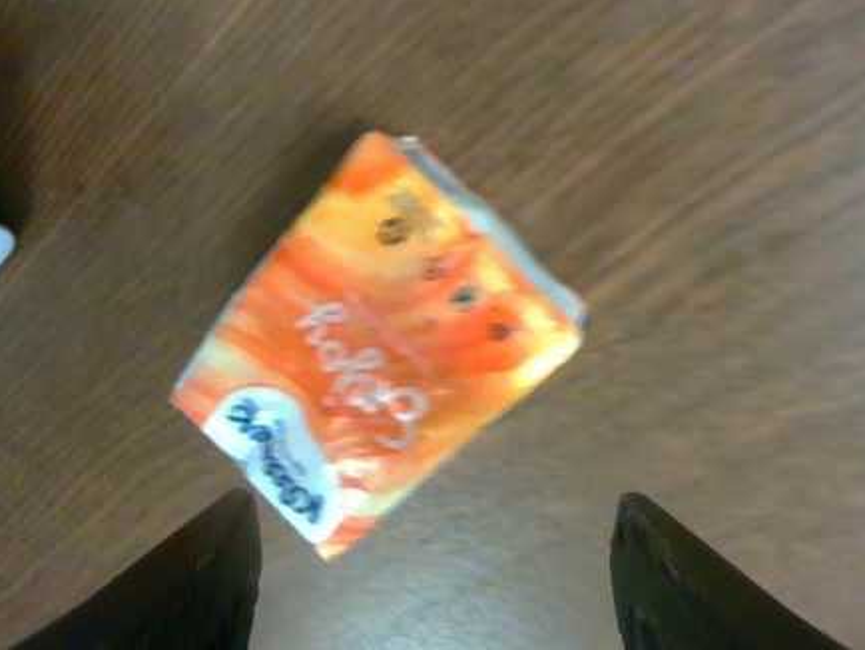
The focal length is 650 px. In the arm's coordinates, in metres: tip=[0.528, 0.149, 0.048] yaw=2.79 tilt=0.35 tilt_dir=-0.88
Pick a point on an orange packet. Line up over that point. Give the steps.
Orange packet: at (401, 322)
Where the gripper would land: (477, 440)
Offset right in the image ~ -0.014 m
Offset up in the image ~ 0.021 m
Image right, in the arm's axes = (cos(yaw), sin(yaw)) = (cos(2.79), sin(2.79)) = (-0.939, 0.344)
Image up, in the arm's axes = (-sin(yaw), cos(yaw)) = (-0.344, -0.939)
Move = offset right * image right + offset up * image up = -0.014 * (-0.939, 0.344) + 0.021 * (-0.344, -0.939) = (0.006, -0.025) m
New position = tip + move = (0.528, 0.149) + (0.006, -0.025) = (0.534, 0.124) m
Length of the move = sqrt(0.006**2 + (-0.025)**2) = 0.026 m
Lined up to begin with (within 0.02 m)? 0.026 >= 0.02, so no
